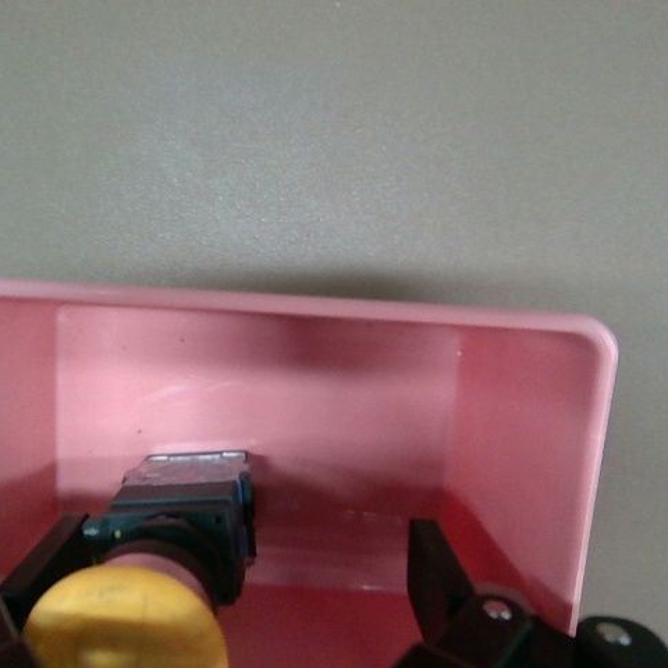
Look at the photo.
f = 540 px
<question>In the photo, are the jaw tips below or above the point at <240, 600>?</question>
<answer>In the photo, the jaw tips are above the point at <240, 600>.</answer>
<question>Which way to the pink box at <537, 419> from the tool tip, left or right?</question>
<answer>Right for the pink box at <537, 419>.</answer>
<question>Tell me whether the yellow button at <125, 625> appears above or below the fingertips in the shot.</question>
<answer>The yellow button at <125, 625> appears below the fingertips in the shot.</answer>
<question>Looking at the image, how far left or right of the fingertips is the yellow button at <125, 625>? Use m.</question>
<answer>Maybe 0.020 m to the left.</answer>
